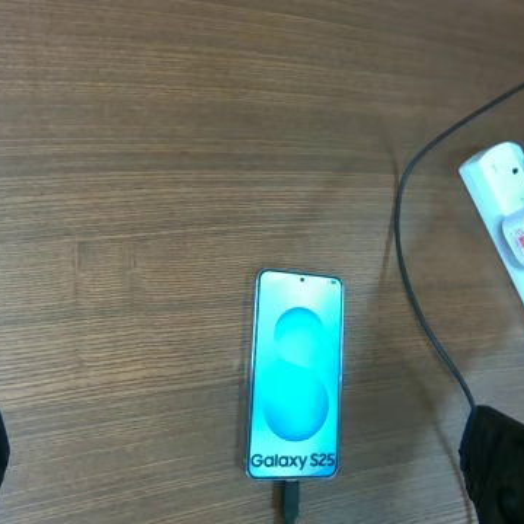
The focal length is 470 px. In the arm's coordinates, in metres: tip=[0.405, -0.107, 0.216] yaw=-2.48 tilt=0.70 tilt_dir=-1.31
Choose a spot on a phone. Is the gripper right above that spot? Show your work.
Phone: pixel (294, 402)
Where the gripper would land: (128, 370)
Offset right in the image ≈ 0.117 m
Offset up in the image ≈ -0.023 m
Image right, in the arm's axes = (cos(yaw), sin(yaw)) = (cos(-2.48), sin(-2.48)) = (-0.789, -0.614)
Image up, in the arm's axes = (-sin(yaw), cos(yaw)) = (0.614, -0.789)
Move = offset right × image right + offset up × image up = 0.117 × (-0.789, -0.614) + (-0.023) × (0.614, -0.789) = (-0.106, -0.054) m
New position = tip + move = (0.405, -0.107) + (-0.106, -0.054) = (0.299, -0.161) m
Distance to move = √((-0.106)² + (-0.054)²) = 0.119 m
Lined up (within 0.02 m)? 0.119 ≥ 0.02, so no
